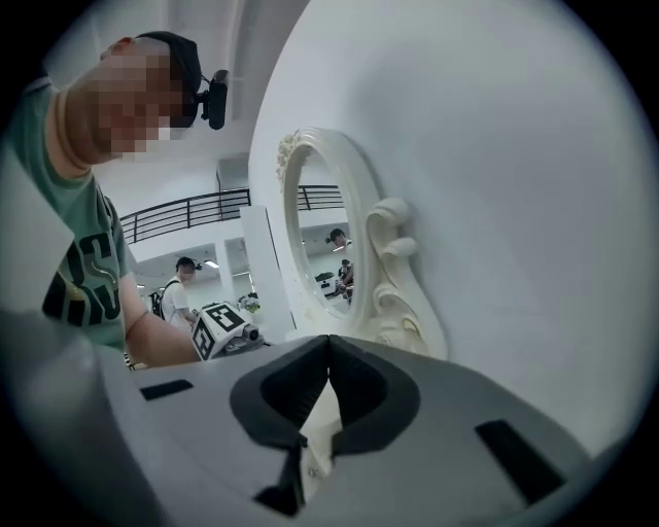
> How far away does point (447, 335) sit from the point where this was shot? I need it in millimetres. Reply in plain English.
Point (447, 335) is at a depth of 189 mm.
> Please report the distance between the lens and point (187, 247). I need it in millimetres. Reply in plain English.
Point (187, 247) sits 2683 mm from the camera.
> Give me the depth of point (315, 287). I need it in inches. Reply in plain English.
Point (315, 287) sits 25.1 in from the camera.
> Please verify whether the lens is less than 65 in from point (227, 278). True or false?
false
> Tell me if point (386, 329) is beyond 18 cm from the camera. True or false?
true
